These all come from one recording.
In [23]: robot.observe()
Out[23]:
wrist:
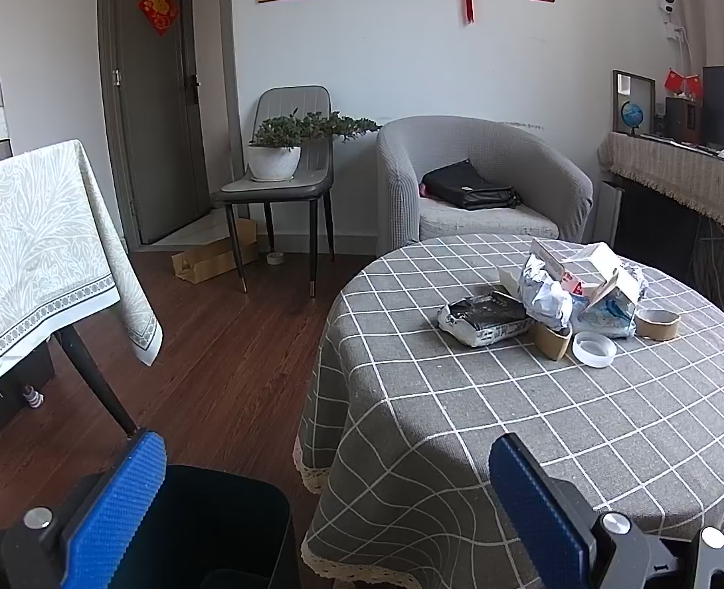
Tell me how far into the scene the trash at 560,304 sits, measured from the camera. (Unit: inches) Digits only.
11.6
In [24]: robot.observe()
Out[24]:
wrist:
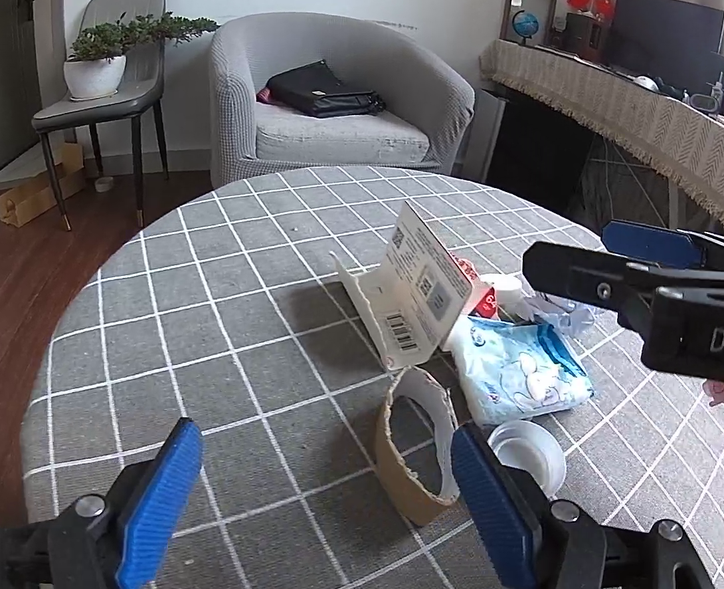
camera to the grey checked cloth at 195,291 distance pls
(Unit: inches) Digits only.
8.8
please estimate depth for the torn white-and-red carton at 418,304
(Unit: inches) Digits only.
8.3
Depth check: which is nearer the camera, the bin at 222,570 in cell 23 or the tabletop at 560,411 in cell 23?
tabletop
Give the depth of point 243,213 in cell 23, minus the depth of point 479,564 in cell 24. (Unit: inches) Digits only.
74.7
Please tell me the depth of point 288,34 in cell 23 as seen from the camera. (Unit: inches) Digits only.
62.4
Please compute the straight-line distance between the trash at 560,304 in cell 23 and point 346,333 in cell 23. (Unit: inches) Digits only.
7.0
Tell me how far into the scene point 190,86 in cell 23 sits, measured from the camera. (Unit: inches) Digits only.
98.0
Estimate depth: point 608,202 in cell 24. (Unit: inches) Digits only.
55.5
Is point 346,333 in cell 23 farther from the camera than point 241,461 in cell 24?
Yes
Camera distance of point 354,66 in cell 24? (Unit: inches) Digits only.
49.7
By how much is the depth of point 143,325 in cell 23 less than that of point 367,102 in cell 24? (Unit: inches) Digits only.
19.5
